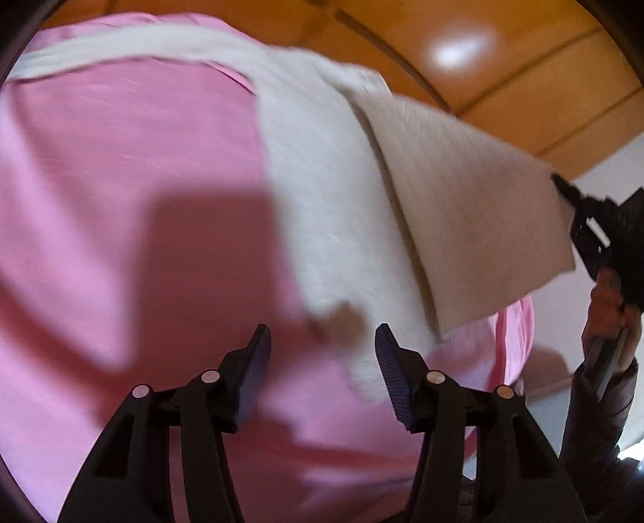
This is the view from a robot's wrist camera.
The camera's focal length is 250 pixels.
How far is the surface at [276, 233] from me, looking through this camera? I need it in centimetres. Answer: 14.5
How far does the camera sit from the surface at [256, 450]? I need it in centimetres. Answer: 9.3
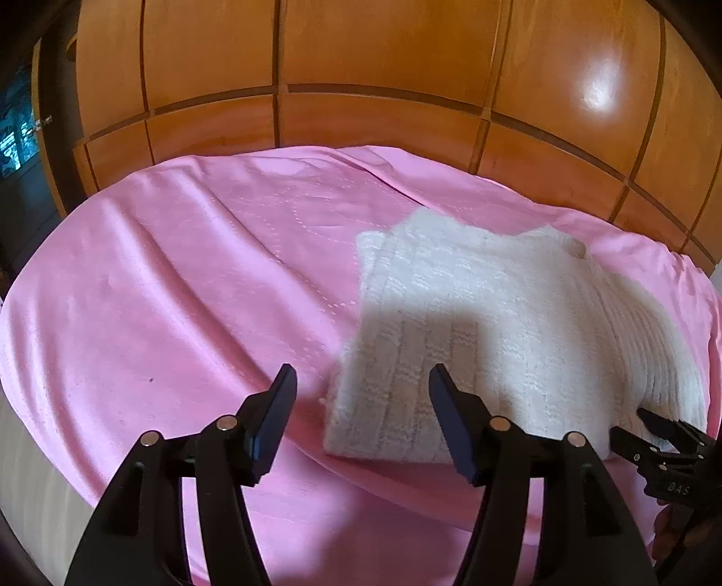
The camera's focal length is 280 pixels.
How far is the surface at [298, 117] from me, looking through this camera? I need it in centimetres. Answer: 43.1
How far does the camera sit from the surface at [509, 390]? I need it in centimetres. Answer: 15.0
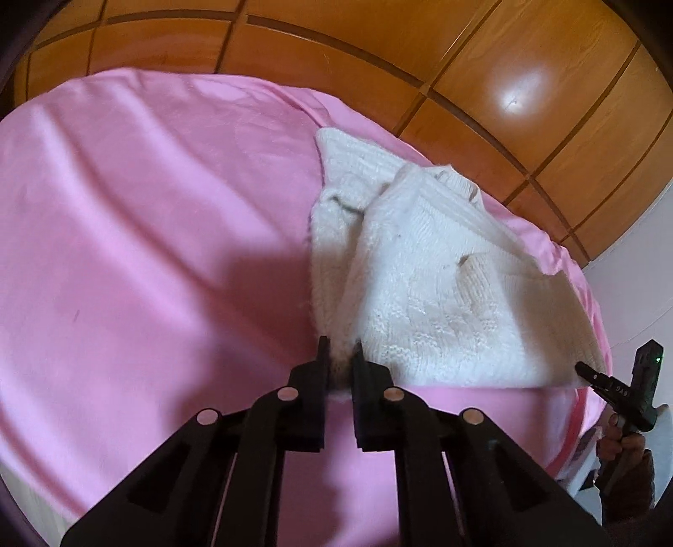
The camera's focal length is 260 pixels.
How far is the surface at [306, 97] from me, looking through this camera? I need it in centimetres. Answer: 36.9
How far does the camera sit from the surface at [206, 316]? I need it in centimetres. Answer: 13.3
